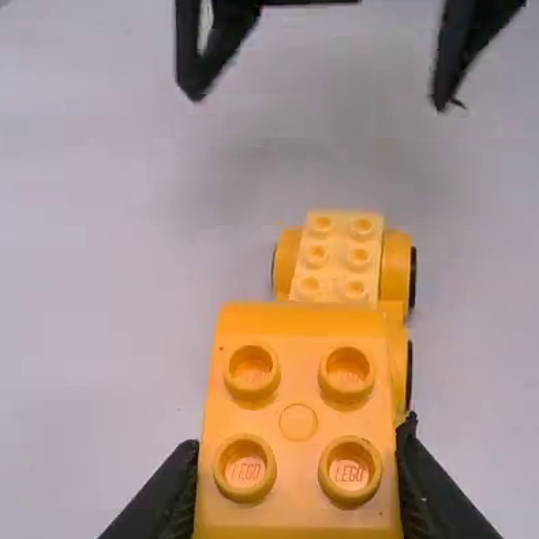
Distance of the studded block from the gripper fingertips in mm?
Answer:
12 millimeters
